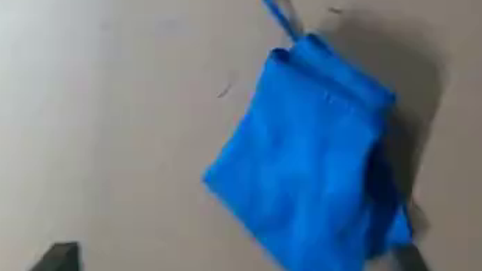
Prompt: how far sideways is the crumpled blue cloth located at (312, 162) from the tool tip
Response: 1.4 inches to the right

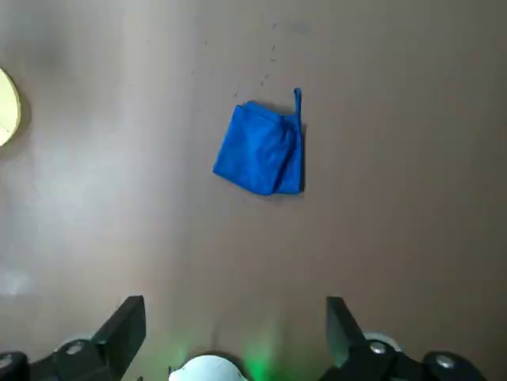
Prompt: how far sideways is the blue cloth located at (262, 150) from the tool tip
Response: 0.8 inches to the right

